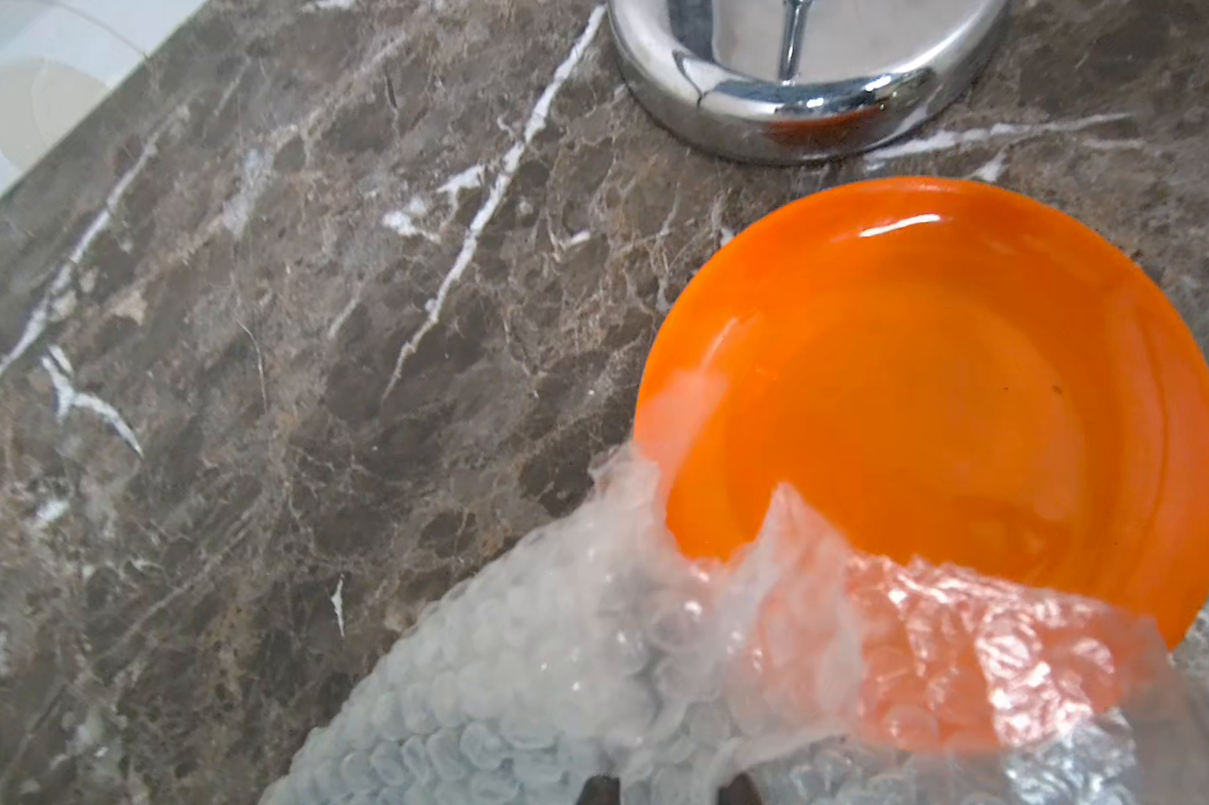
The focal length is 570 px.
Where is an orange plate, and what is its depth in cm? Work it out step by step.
Position in the image: (956, 370)
Endpoints: (915, 556), (984, 185)
Apparent span = sqrt((984 - 915)**2 + (556 - 185)**2) = 377 px
Actual span ~ 10.3 cm
Distance = focal length * actual span / apparent span = 570 * 10.3 / 377 = 15.6 cm
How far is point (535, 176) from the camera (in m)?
0.216
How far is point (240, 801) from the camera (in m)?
0.172
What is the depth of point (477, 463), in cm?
18.9
